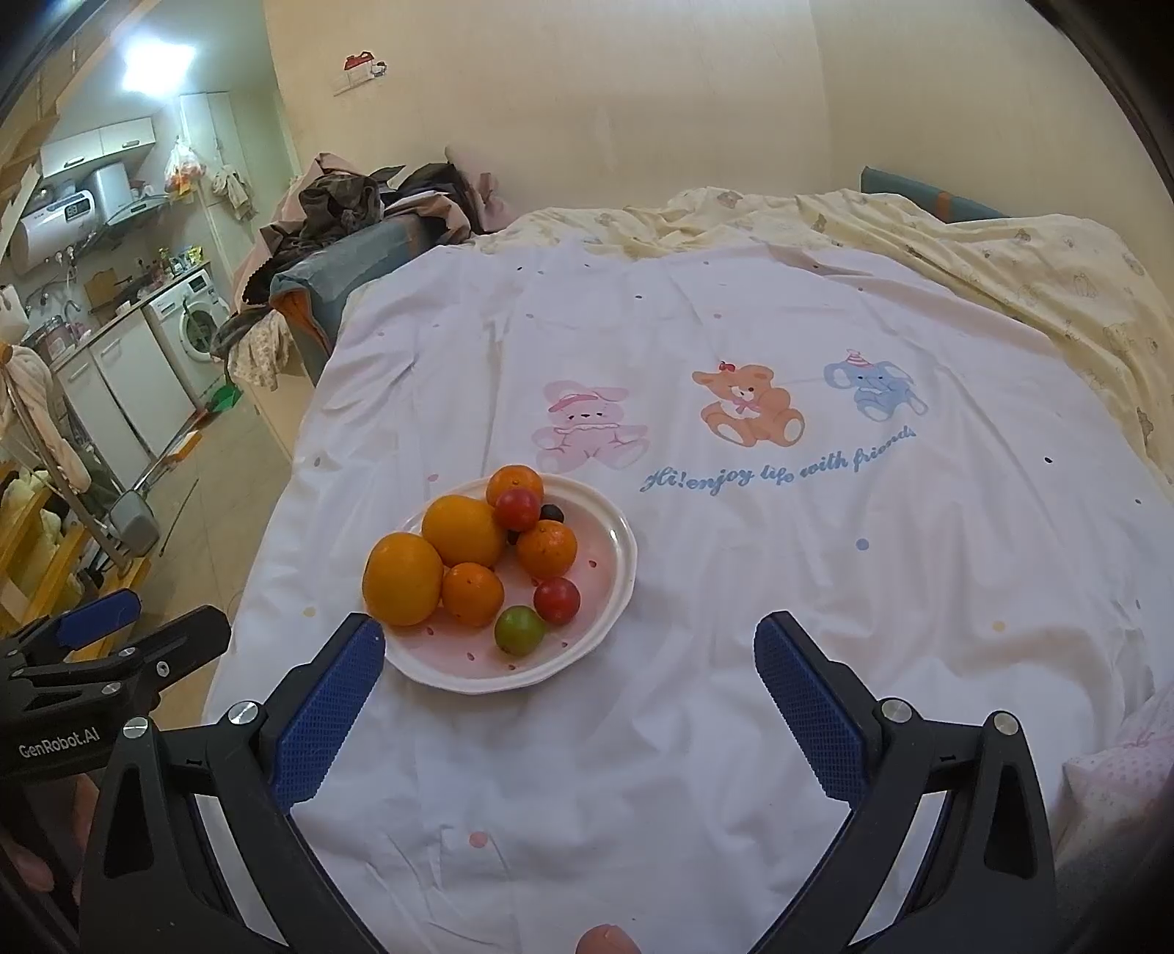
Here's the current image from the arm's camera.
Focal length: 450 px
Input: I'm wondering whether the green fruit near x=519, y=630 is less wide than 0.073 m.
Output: yes
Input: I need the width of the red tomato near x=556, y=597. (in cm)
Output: That'd be about 3.0 cm.
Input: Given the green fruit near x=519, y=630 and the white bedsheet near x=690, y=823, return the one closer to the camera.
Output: Closer: the white bedsheet
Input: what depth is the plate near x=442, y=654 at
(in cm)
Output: Roughly 28.5 cm from the viewpoint.
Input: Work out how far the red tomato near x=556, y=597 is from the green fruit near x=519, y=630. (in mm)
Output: About 33 mm apart.
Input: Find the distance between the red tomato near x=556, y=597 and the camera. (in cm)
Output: Maybe 28.7 cm.
